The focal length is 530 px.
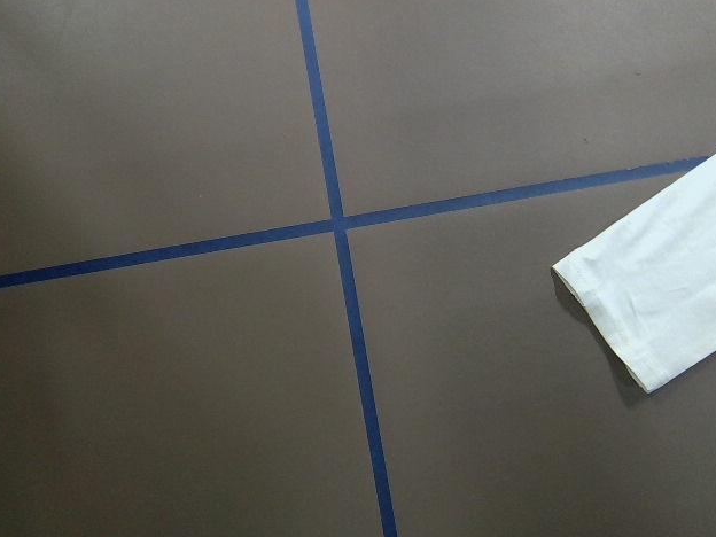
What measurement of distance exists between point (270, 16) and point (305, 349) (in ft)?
0.892

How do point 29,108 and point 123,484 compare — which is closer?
point 123,484

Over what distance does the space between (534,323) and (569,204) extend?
0.097m

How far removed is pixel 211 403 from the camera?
0.409m

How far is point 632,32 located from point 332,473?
421 mm

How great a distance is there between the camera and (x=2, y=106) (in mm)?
437

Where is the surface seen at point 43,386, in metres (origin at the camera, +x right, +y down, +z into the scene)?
(-0.245, 0.092, 0.413)

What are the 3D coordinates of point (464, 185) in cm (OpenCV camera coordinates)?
(8.4, -6.6, 42.2)

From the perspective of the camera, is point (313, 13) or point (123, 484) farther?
point (313, 13)

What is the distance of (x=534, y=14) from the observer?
43.4cm

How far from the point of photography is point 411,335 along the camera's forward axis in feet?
1.348

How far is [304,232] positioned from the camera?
0.421 m

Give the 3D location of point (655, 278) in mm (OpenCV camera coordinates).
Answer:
(228, 7, 408)

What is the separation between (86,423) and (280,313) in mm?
171

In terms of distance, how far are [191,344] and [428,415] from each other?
19.1 cm

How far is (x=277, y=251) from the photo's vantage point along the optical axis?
0.419 metres

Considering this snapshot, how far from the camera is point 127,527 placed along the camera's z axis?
401mm

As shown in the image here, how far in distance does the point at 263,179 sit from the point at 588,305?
0.269m

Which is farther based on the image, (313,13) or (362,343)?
(313,13)

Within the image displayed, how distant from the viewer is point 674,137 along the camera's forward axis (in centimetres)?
42.1

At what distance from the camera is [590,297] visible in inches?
15.92
